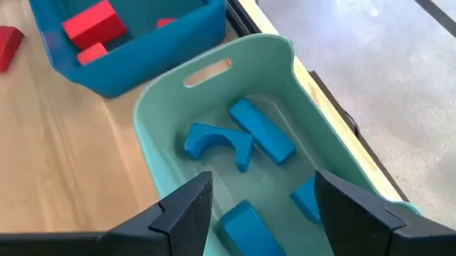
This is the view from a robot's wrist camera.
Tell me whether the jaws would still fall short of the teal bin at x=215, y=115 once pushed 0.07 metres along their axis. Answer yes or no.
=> yes
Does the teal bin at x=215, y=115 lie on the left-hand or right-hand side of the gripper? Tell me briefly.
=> Left, judging by the image.
